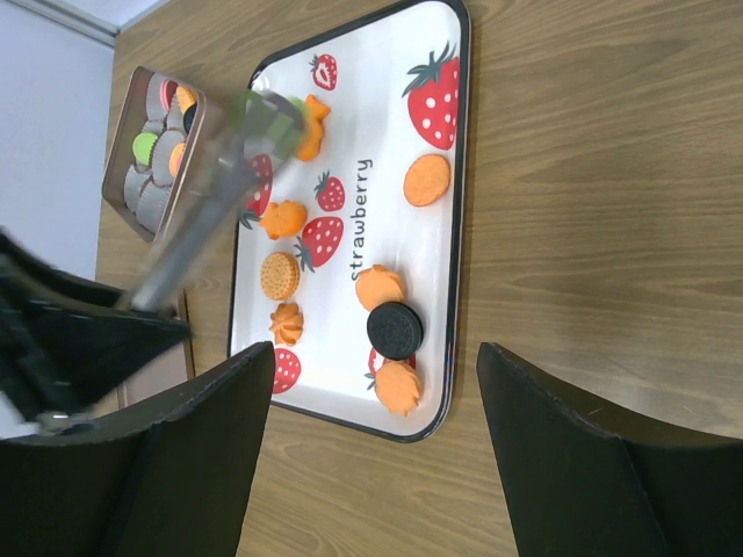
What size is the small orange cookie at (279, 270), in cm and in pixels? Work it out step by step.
Actual span ≈ 4.7 cm
Edges: (279, 252), (279, 299)
Span in pixels = 299 − 252 = 47 px
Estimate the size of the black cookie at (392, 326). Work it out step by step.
Actual span ≈ 4.5 cm
Edges: (377, 307), (412, 353)
Span in pixels = √((412 − 377)² + (353 − 307)²) = 58 px
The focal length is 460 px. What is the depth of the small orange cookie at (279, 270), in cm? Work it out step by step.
Distance from the camera = focal length × actual span / span in pixels = 460 × 4.7 / 47 = 46.0 cm
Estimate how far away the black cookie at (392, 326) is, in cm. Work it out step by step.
Distance from the camera = focal length × actual span / span in pixels = 460 × 4.5 / 58 = 35.7 cm
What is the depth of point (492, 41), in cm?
33.7
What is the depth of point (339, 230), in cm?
41.5
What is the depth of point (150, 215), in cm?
58.3
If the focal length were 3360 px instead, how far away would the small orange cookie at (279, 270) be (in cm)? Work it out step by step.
Distance from the camera = focal length × actual span / span in pixels = 3360 × 4.7 / 47 = 336.0 cm
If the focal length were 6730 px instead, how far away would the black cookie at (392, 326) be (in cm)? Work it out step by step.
Distance from the camera = focal length × actual span / span in pixels = 6730 × 4.5 / 58 = 522.2 cm
